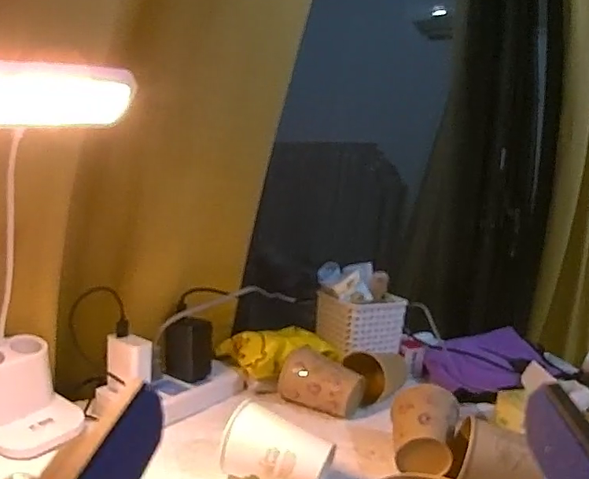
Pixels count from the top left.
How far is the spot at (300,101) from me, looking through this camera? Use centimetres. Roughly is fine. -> 91
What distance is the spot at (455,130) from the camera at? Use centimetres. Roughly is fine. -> 129
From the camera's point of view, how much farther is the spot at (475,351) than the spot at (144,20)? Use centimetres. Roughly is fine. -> 23
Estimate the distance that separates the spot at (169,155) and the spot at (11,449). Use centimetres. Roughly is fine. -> 33
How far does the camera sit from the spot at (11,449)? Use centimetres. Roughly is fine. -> 33
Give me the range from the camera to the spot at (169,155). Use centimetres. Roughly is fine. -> 49
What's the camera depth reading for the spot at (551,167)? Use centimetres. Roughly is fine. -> 115
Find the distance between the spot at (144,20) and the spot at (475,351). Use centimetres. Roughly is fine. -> 64
